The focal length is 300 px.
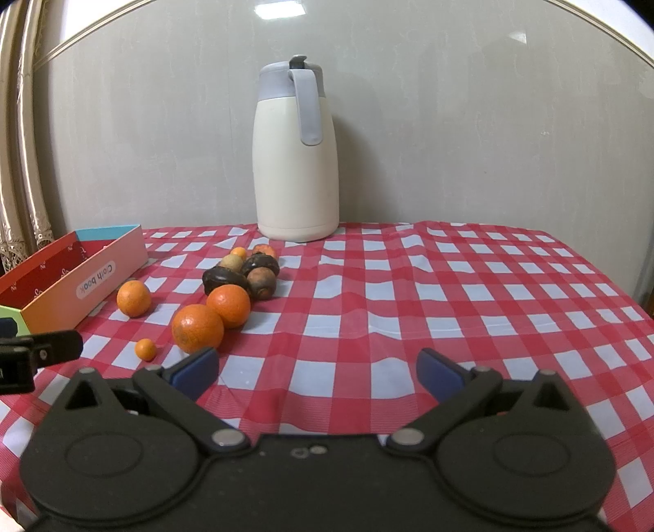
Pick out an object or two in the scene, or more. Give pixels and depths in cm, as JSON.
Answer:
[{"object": "red checked cloth", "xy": [450, 287], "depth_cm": 31.6}]

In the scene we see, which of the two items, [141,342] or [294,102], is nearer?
[141,342]

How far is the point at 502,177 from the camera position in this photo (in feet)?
1.605

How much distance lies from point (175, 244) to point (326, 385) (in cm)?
38.2

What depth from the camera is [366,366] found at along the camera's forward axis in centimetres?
21.9

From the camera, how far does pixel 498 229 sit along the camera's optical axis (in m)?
0.482

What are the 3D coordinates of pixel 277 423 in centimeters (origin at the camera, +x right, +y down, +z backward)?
(-2.5, 9.0, -17.3)

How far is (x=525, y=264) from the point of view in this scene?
0.357 metres

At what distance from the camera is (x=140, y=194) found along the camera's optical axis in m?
0.585

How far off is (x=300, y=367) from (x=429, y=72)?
52.1cm

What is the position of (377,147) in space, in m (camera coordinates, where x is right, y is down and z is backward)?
(0.104, -0.232, -0.501)

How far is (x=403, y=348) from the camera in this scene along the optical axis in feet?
0.767

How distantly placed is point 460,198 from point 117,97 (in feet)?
2.518

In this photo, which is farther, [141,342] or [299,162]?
[299,162]

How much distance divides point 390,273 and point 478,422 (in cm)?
29.7

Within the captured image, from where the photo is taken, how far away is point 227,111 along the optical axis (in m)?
0.496

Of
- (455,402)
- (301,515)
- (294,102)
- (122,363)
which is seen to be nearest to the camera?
(301,515)

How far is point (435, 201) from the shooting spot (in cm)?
53.0
